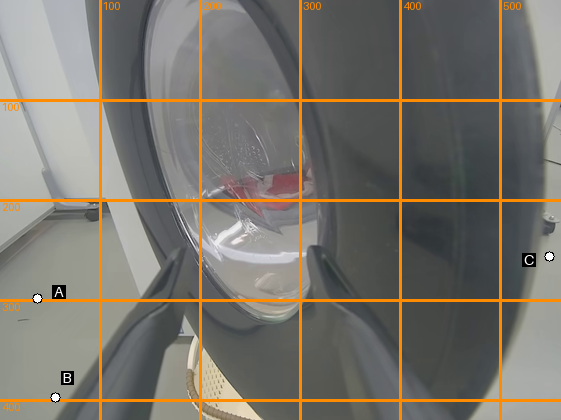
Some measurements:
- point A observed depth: 67.2 cm
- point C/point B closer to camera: point B
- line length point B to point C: 123.3 cm
